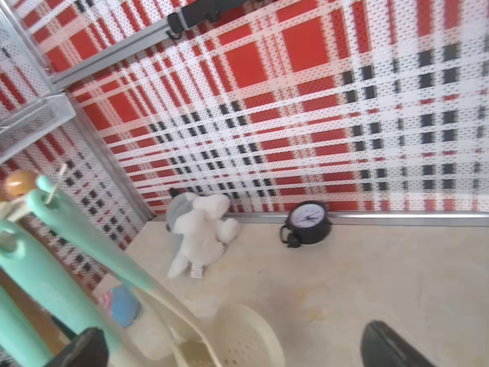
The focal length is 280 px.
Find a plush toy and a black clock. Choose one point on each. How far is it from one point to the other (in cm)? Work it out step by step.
Plush toy: at (202, 233), depth ≈ 63.1 cm
Black clock: at (308, 221), depth ≈ 60.7 cm
Difference in the image plane ≈ 23.3 cm
Depth difference = 63.1 - 60.7 = 2.4 cm
Distance = sqrt(difference in the image plane^2 + depth difference^2) = sqrt(23.3^2 + 2.4^2) = 23.4 cm
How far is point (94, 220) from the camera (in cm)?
84.6
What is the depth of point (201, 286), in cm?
63.1
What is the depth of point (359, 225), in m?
0.584
